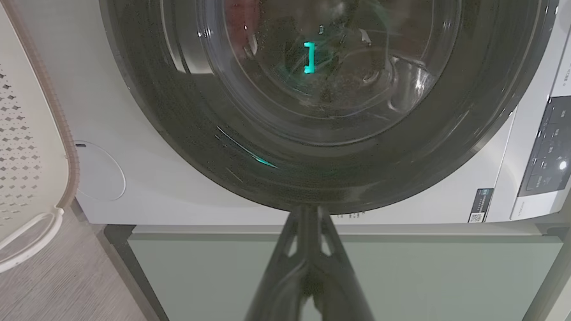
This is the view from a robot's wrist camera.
What is the distance between the door near column 485, row 104 and point column 32, row 152, measured point to point, in inches? Answer: 22.0 inches
Checking: how far is the door near column 485, row 104 from my camera right now, in inches? Answer: 13.8 inches
How far does the camera sit from point column 174, row 14, in inches? Answer: 14.4 inches
For this image, determine the depth of point column 512, row 306. (Unit: inches) Answer: 21.8 inches
